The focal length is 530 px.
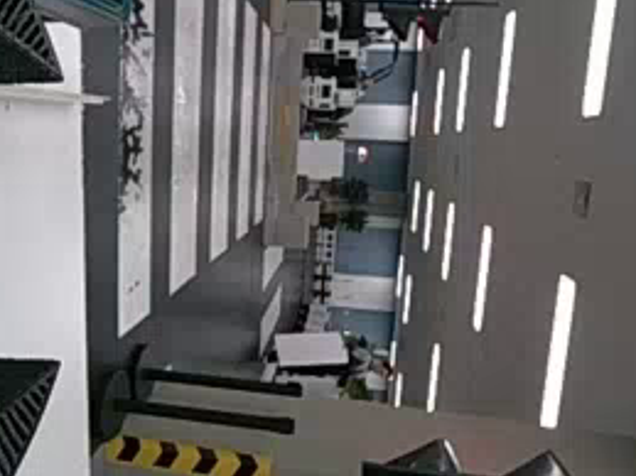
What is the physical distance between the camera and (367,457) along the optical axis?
264.6 cm

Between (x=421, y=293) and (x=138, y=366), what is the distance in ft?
28.474

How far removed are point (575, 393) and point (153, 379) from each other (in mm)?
2871

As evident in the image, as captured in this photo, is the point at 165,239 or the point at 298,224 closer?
the point at 165,239

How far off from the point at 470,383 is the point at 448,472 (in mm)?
5349

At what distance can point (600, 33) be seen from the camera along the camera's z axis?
3890mm

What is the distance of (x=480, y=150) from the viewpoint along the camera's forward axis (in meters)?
7.283

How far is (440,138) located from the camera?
10402mm

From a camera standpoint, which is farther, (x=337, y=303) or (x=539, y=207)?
(x=337, y=303)

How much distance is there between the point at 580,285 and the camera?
3.977m

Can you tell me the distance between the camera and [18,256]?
504 mm

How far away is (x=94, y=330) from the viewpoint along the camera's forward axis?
89.43 inches

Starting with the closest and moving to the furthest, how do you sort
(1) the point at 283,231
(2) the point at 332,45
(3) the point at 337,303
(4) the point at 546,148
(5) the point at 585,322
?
(5) the point at 585,322 < (4) the point at 546,148 < (1) the point at 283,231 < (2) the point at 332,45 < (3) the point at 337,303

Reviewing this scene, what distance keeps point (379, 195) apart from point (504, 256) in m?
8.041

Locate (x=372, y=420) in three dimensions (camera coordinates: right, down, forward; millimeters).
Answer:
(283, 999, 2996)

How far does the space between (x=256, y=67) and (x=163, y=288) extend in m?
3.144

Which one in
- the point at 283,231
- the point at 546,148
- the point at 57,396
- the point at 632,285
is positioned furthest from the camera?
the point at 283,231

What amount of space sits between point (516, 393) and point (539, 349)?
66.5 cm

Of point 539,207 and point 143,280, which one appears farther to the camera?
point 539,207

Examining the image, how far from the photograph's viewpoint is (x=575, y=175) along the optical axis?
420.0 centimetres

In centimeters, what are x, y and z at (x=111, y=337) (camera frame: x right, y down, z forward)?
(-98.5, 47.7, 245.3)

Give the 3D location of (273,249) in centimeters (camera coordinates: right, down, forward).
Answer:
(-66.9, 15.9, 781.7)

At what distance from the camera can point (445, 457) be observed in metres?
1.907
